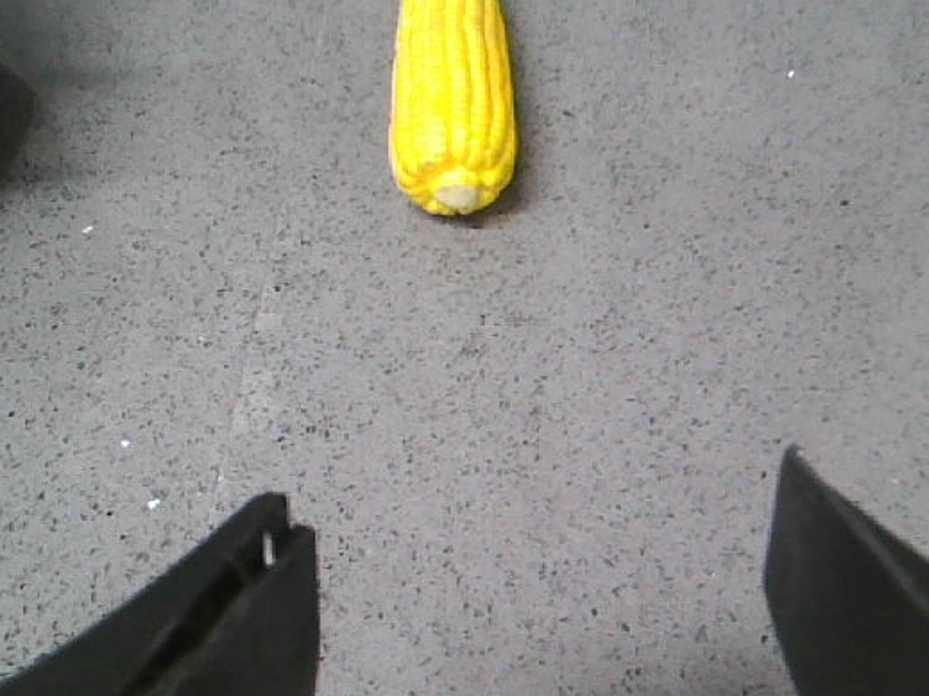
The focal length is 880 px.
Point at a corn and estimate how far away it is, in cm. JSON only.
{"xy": [455, 122], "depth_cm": 34.4}
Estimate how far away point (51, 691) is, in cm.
7.1
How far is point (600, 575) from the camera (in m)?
0.284
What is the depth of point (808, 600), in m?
0.101
